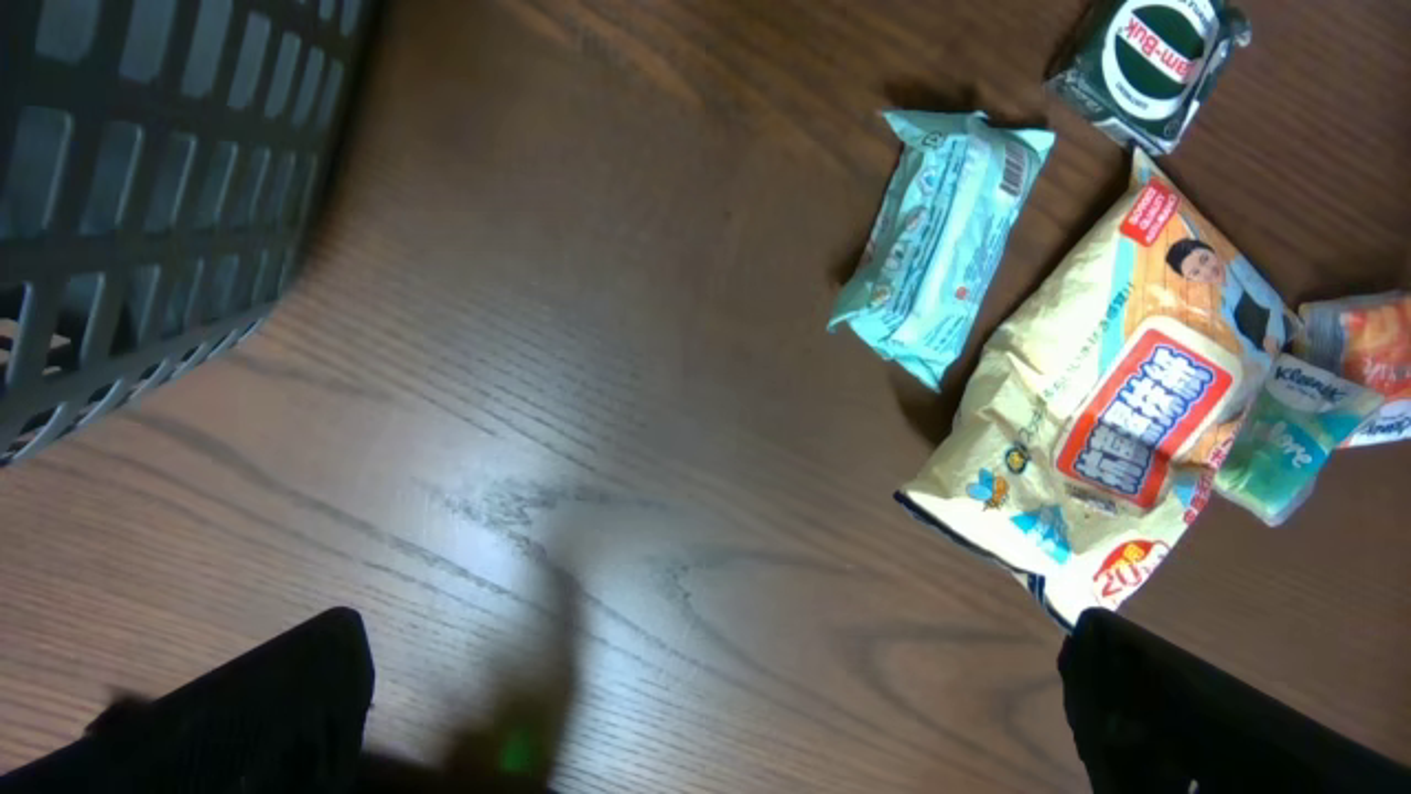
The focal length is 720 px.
Operator: In this photo, which way must the teal pack at [966, 173] travel vertically to reach the snack bag at [1065, 477]: up or down?
Robot: down
Operator: From the snack bag at [1065, 477], in which camera directions and by how much does the green packet at [1143, 58] lie? Left/right, up/down, forward/back please. In inches, please.
Robot: 1.1 right, 7.2 up, 0.5 back
Operator: Is a gripper opening of 2.1 inches too small to fit around the snack bag at [1065, 477]? (Y/N)
Robot: Y
